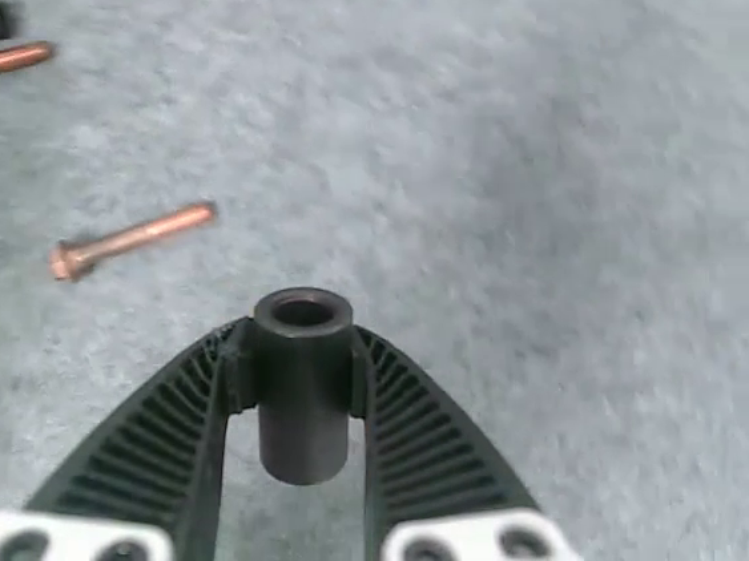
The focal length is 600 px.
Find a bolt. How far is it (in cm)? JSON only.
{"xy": [73, 261], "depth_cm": 26.9}
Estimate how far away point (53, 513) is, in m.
0.077
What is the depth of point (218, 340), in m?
0.126
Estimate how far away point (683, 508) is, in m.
0.299
